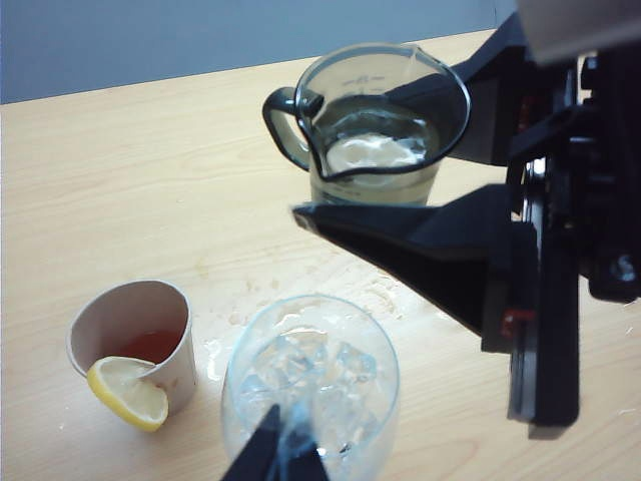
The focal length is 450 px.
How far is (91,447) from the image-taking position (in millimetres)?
333

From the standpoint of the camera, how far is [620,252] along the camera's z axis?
0.438 ft

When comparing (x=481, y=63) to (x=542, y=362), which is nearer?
(x=542, y=362)

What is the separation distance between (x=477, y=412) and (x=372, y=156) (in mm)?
280

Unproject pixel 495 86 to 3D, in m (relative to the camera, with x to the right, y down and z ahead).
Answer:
(0.063, -0.059, 0.173)

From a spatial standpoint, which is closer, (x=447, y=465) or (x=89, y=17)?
(x=447, y=465)

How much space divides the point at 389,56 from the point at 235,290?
30.2 cm

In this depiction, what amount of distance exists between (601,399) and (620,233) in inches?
12.24

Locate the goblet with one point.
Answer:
[311, 385]

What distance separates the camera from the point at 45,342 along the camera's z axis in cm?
38.3

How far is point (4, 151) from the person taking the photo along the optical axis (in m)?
0.530

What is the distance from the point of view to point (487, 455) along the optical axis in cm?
34.4

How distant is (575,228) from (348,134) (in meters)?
0.083

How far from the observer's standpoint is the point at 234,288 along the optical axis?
1.403ft

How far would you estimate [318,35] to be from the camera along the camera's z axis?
3.386ft

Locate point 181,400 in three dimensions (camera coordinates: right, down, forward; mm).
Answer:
(-110, 119, 341)

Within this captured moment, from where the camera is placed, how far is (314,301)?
16.30 inches

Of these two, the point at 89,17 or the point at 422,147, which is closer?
the point at 422,147
